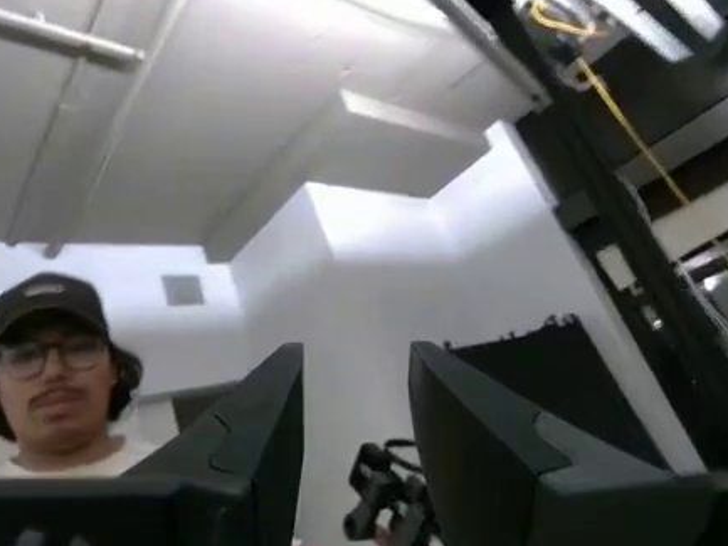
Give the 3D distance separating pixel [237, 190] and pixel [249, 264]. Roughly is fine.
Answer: 2 feet
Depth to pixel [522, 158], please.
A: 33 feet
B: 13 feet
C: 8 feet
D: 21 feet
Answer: B
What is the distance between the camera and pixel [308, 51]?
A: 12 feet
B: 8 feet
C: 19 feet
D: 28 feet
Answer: B
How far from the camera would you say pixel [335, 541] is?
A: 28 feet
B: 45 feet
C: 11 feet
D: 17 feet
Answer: C
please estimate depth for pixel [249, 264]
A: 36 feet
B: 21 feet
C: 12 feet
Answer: C
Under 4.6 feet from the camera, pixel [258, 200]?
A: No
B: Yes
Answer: A
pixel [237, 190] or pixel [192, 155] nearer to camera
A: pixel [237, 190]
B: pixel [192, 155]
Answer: B
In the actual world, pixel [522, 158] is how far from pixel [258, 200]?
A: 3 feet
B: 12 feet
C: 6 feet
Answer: C
